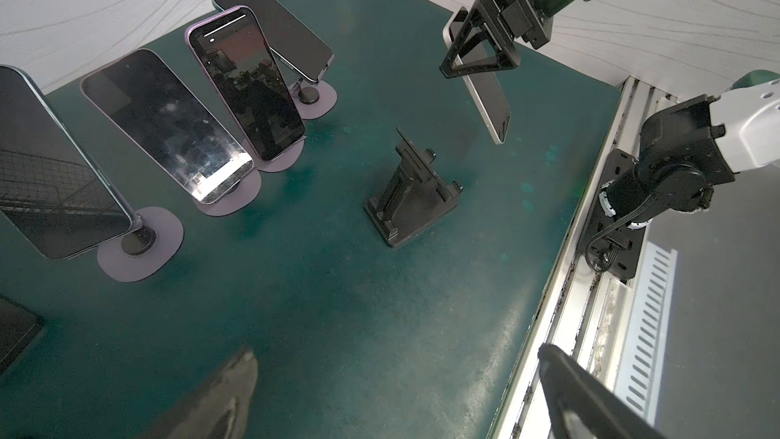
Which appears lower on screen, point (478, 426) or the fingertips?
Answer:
Point (478, 426) is lower in the image.
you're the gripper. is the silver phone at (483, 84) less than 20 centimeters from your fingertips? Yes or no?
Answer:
no
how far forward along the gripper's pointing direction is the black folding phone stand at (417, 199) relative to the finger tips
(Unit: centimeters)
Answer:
29.0 centimeters along the approach axis.
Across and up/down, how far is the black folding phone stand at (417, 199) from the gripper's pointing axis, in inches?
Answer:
It's 1.3 inches right and 3.5 inches down.
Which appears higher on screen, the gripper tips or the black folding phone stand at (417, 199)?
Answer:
The black folding phone stand at (417, 199) is higher in the camera image.
